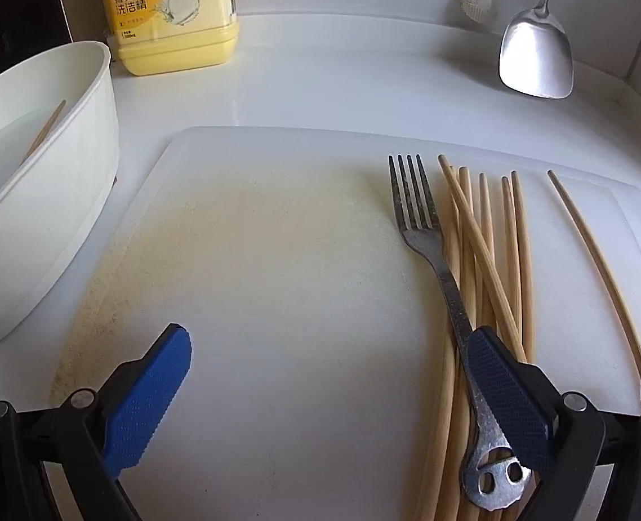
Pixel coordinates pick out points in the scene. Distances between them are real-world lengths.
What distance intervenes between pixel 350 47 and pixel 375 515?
40.5 cm

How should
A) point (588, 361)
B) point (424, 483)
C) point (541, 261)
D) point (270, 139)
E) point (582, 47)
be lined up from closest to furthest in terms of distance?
point (424, 483) < point (588, 361) < point (541, 261) < point (270, 139) < point (582, 47)

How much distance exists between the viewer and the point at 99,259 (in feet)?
0.544

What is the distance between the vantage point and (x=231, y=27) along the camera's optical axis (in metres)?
0.279

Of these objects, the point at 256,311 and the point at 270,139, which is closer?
the point at 256,311

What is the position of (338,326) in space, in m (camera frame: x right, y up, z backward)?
(0.007, -0.027, -0.140)

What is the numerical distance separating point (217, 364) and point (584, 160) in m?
0.316

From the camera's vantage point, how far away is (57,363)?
0.425ft

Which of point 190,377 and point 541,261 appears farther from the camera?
point 541,261

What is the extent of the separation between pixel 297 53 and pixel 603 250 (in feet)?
1.102

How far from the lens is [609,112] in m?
0.298

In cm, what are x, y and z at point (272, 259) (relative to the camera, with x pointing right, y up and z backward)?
(-2.2, 0.0, -15.9)

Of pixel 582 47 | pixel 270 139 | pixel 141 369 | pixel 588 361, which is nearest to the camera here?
pixel 141 369

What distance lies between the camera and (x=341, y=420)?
118 millimetres

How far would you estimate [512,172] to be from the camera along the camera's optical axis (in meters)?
0.184

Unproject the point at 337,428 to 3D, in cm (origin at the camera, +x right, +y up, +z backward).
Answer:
(0.6, -6.2, -11.7)

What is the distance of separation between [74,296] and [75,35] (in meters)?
0.334

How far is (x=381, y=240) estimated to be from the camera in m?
0.165

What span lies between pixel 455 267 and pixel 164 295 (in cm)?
13.4

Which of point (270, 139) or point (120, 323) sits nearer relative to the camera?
point (120, 323)

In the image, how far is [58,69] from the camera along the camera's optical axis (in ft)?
0.702

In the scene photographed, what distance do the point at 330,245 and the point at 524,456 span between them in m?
0.122

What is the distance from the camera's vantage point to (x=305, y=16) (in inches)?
12.30
